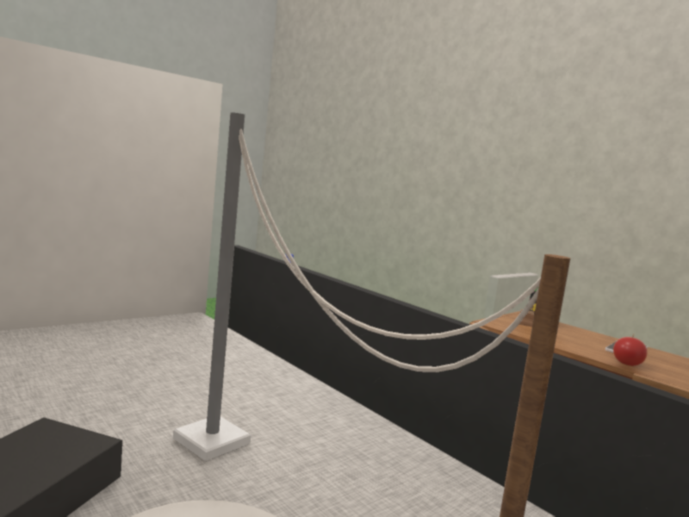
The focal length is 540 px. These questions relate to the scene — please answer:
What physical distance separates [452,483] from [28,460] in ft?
1.491

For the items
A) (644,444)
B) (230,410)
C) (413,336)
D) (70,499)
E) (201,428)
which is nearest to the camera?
(413,336)

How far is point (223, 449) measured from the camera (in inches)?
25.50

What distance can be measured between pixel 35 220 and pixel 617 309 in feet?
8.345

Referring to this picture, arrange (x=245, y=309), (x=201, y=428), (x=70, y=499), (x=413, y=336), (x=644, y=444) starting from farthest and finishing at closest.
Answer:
(x=245, y=309) → (x=201, y=428) → (x=644, y=444) → (x=70, y=499) → (x=413, y=336)

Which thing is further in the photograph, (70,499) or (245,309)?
(245,309)

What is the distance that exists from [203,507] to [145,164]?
75.5 centimetres

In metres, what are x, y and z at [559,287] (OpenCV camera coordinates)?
(0.153, 0.021, 0.388)

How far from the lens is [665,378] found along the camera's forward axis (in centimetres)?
125.5

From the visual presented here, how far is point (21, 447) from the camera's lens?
0.540m

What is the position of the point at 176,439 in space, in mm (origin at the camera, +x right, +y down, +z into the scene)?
(-205, 221, 666)

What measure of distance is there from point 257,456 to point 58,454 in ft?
0.716

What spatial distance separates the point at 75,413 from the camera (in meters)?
0.710

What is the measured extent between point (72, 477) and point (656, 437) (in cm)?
60.3

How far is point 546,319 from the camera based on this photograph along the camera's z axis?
39.2cm

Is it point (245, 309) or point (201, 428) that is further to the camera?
point (245, 309)

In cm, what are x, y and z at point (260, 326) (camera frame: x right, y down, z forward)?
(-18.4, 14.8, 118.7)

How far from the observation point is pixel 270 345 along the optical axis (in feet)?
3.799

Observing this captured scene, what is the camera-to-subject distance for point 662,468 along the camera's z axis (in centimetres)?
58.9

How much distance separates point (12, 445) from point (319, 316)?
0.571m

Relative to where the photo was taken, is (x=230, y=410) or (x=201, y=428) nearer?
(x=201, y=428)

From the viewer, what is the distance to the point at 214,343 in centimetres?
64.9

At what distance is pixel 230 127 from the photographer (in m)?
0.611
